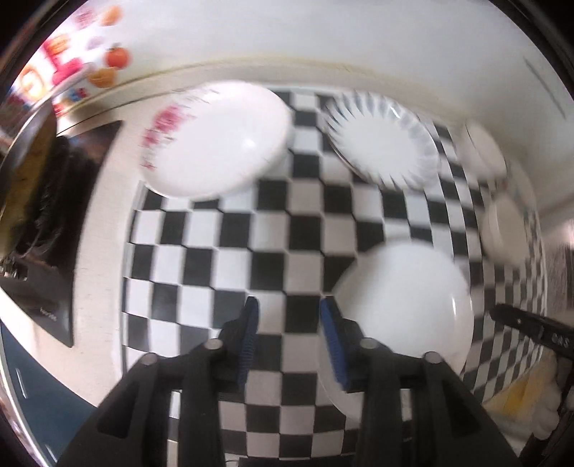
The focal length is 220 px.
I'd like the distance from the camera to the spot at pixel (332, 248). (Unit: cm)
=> about 25.8 cm
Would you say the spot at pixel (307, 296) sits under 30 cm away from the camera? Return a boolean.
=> true
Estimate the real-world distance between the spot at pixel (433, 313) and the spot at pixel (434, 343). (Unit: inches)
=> about 1.7 in
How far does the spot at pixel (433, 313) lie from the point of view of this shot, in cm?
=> about 23.2 cm
